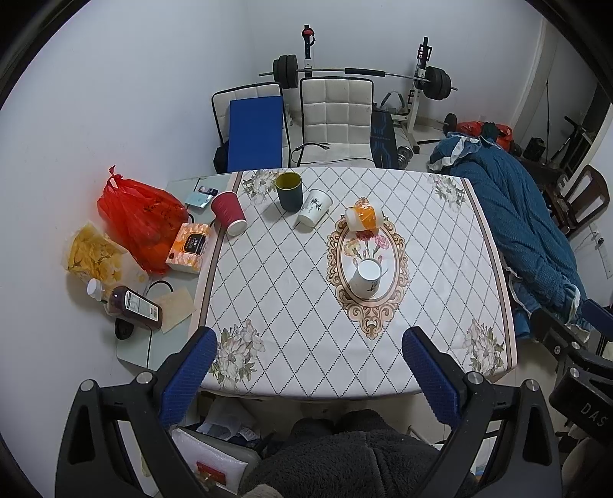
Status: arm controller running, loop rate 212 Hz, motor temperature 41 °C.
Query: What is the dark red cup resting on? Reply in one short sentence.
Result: It is resting on the table with the patterned cloth.
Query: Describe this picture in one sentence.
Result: Two dark robot arms reach toward a table with a patterned white cloth and several cups on it, in a room with a barbell on a rack at the back.
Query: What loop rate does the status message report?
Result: 212 Hz
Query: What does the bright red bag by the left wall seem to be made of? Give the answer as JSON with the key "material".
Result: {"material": "plastic"}
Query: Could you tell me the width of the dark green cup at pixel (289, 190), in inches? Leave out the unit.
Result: 2.6
